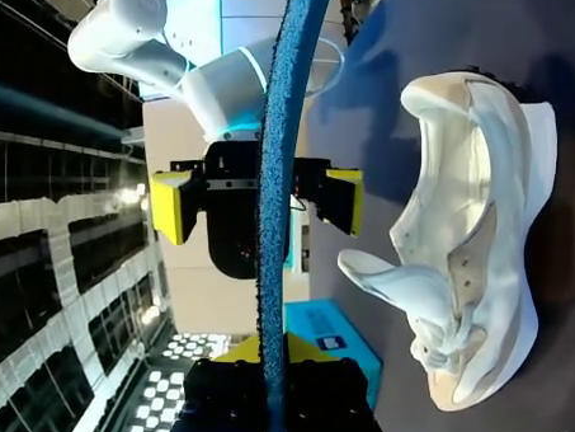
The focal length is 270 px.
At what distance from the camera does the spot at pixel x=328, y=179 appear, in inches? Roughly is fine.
7in.
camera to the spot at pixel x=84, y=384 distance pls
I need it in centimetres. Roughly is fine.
340cm.
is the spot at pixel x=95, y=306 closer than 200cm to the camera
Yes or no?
No.
